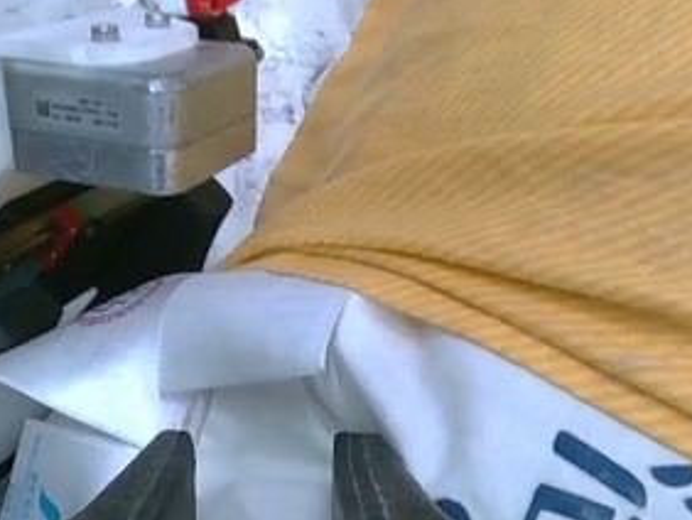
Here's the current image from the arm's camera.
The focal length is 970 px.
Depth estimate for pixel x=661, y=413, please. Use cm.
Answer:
About 12.6 cm
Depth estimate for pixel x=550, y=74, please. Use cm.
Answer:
About 16.0 cm
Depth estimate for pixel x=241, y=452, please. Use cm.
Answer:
About 15.5 cm
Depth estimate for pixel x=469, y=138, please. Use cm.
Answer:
About 16.4 cm
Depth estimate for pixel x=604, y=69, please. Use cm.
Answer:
About 15.2 cm
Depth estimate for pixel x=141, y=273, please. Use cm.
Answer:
About 26.3 cm
